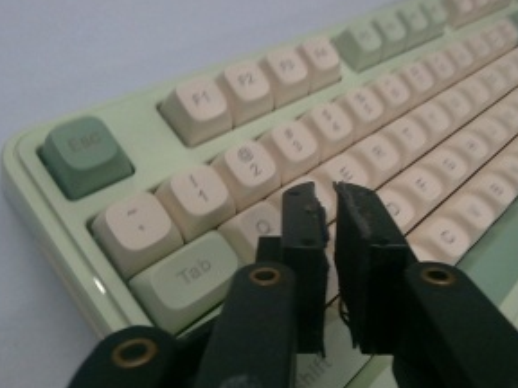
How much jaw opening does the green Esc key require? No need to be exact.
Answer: Close to 2cm.
